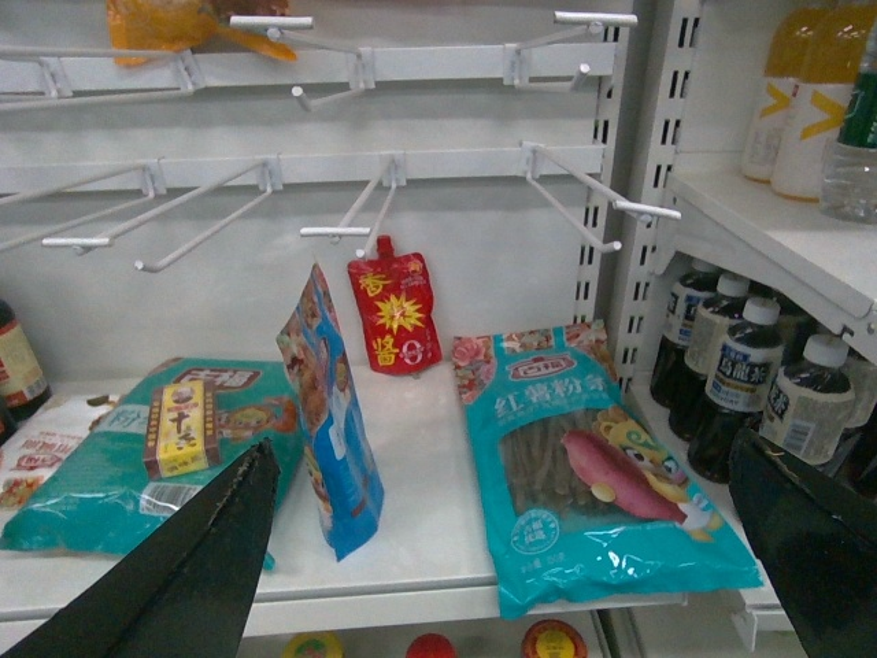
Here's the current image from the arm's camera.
Relative to where the hand is now, is the blue bag at pixel x=329, y=411 left or right? Answer: left
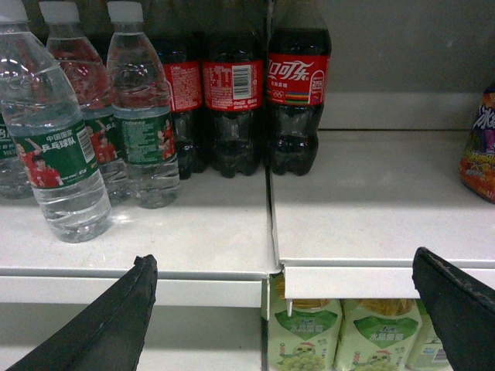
Relative to where the hand is now, is the purple bag at pixel x=481, y=148 left or right? Answer: right
